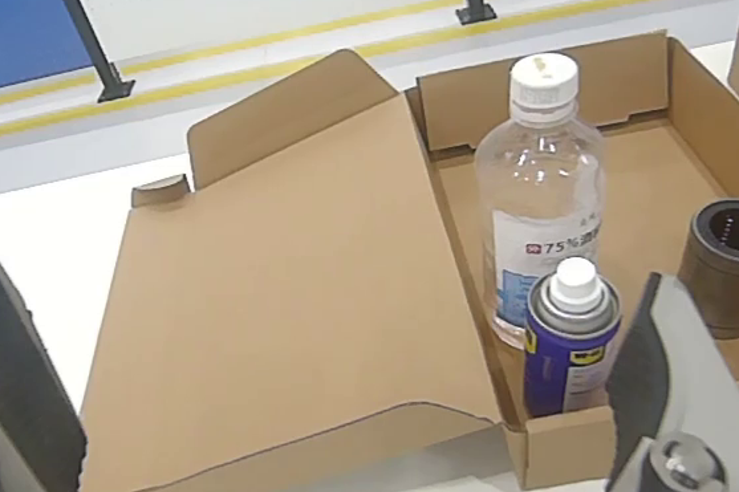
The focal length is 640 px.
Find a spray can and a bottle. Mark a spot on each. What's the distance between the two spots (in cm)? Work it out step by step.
Spray can: pixel (572, 308), depth ≈ 29.3 cm
Bottle: pixel (541, 162), depth ≈ 30.7 cm
Gap in the image plane ≈ 7.0 cm
Depth gap = 30.7 - 29.3 = 1.4 cm
Straight-line distance = √(gap in the image plane² + depth gap²) = √(7.0² + 1.4²) = 7.1 cm
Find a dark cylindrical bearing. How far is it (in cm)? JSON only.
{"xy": [737, 240], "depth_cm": 35.7}
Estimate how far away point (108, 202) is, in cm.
60.3
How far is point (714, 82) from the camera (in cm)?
45.1
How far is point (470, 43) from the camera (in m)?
2.23
